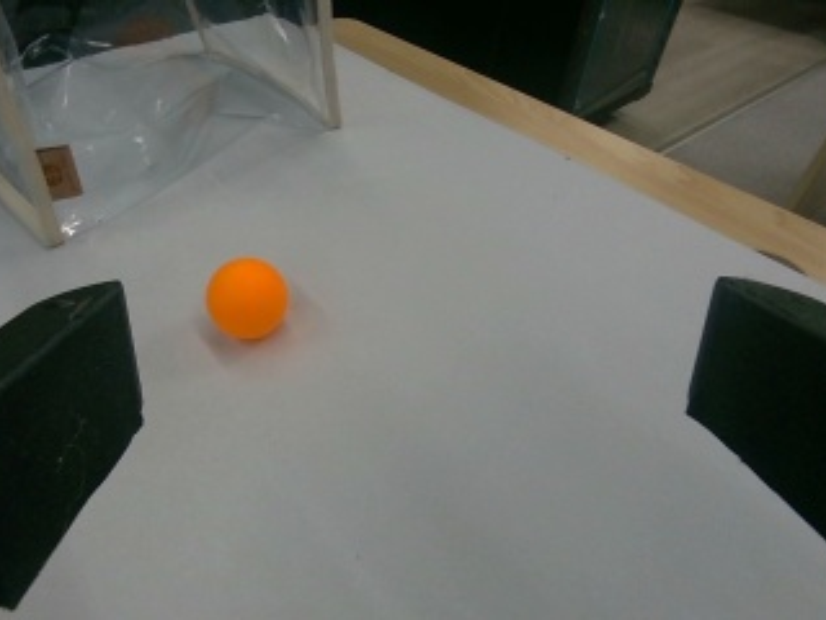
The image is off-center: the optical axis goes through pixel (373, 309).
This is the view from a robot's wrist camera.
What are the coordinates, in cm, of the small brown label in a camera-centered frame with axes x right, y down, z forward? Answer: (-17.6, -8.4, 31.2)
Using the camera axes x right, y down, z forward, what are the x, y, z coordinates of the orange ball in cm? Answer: (-6.0, -1.0, 26.6)
